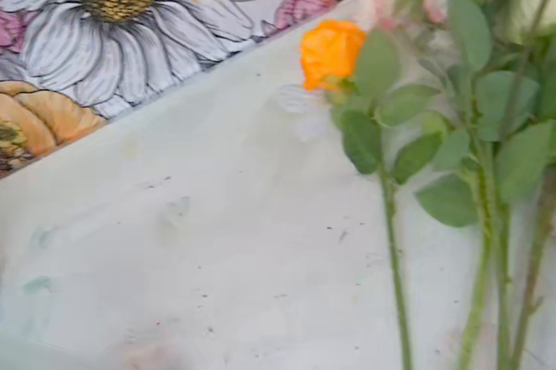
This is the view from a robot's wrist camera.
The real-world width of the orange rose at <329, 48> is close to 5.3 centimeters.
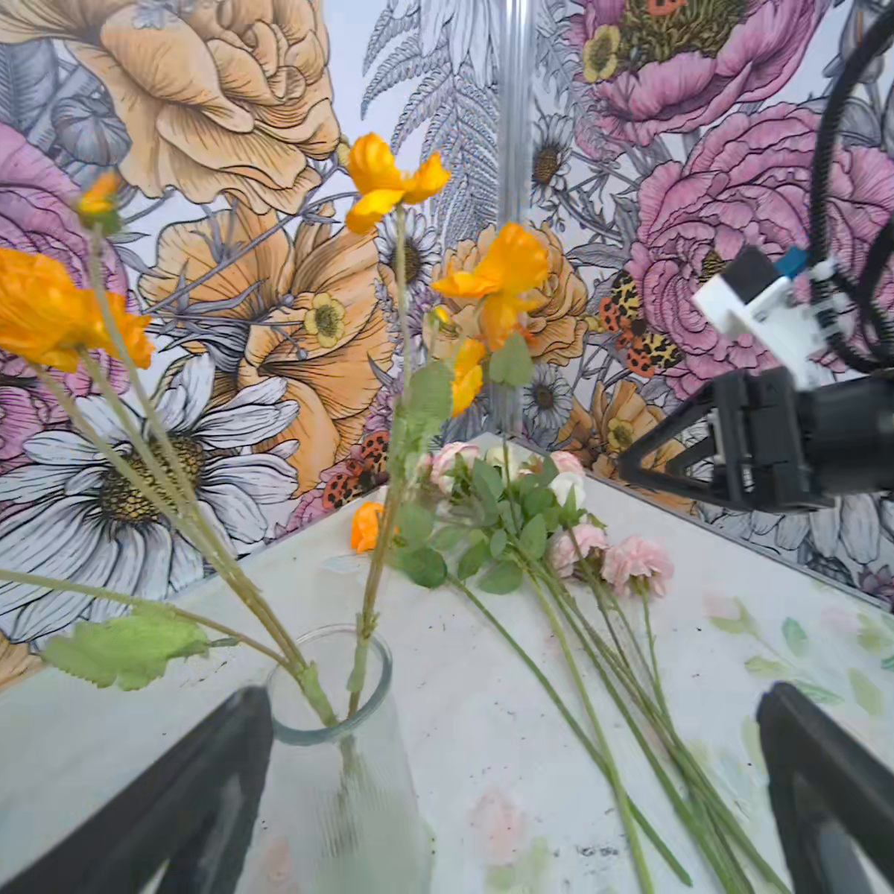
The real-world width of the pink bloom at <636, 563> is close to 7.6 centimeters.
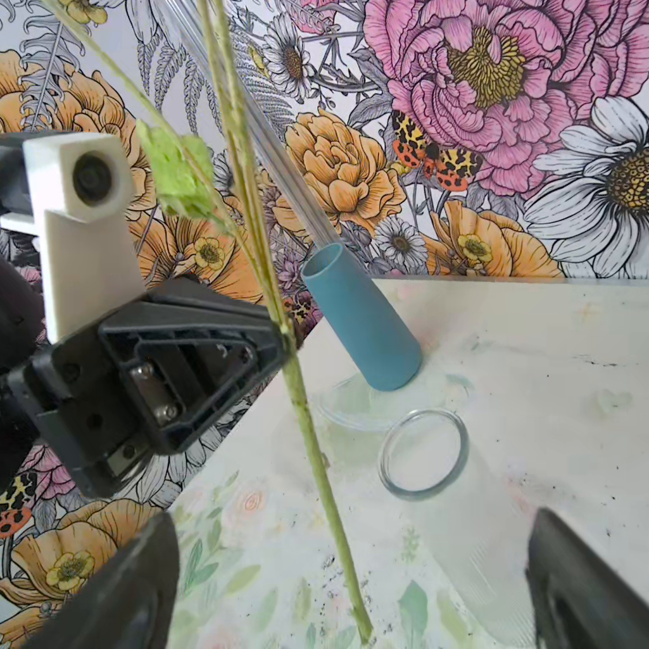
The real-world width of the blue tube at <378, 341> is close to 8.4 centimeters.
